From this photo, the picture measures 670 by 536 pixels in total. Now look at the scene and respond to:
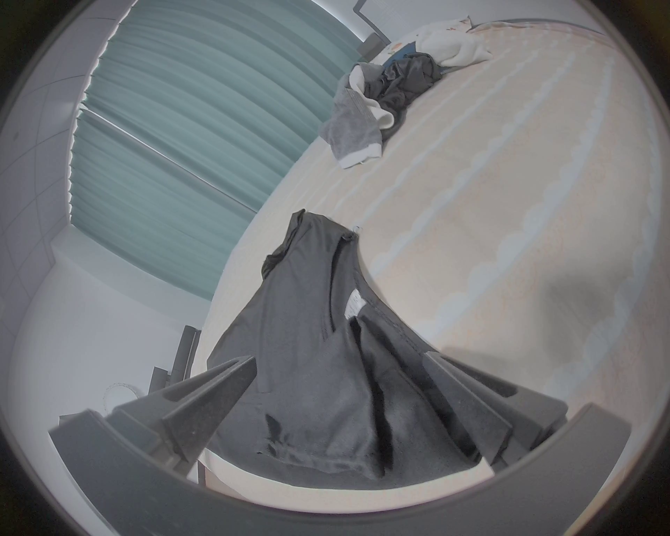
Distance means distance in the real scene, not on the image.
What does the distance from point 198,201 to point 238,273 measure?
1332 mm

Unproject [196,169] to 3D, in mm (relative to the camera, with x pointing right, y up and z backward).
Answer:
(-1215, 871, -1228)

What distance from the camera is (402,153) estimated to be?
0.731 ft

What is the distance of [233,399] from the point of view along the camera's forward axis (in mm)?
65

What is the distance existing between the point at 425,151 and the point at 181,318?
2807mm

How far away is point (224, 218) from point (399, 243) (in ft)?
6.290

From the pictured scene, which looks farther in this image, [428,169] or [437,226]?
[428,169]

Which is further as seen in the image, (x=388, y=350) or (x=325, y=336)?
(x=325, y=336)

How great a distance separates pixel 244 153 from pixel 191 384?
1.712 m

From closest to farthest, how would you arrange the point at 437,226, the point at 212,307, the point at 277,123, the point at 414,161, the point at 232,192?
1. the point at 437,226
2. the point at 414,161
3. the point at 212,307
4. the point at 277,123
5. the point at 232,192

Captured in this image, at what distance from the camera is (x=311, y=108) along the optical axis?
1.129 m

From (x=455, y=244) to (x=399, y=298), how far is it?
60mm

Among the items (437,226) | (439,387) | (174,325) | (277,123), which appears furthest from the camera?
(174,325)

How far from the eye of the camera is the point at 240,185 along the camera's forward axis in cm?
143.2

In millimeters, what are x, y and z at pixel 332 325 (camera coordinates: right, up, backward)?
(-3, -57, -176)

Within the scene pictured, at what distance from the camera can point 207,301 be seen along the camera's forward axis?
228.0 centimetres

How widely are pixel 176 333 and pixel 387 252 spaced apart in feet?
8.848

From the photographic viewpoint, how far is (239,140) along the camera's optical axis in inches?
46.26

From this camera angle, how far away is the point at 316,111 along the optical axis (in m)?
1.147

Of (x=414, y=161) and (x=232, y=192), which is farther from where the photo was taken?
(x=232, y=192)

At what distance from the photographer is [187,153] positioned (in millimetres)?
1108

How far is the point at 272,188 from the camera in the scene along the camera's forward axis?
150.8cm

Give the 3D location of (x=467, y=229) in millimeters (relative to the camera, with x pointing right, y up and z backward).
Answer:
(100, 29, -116)
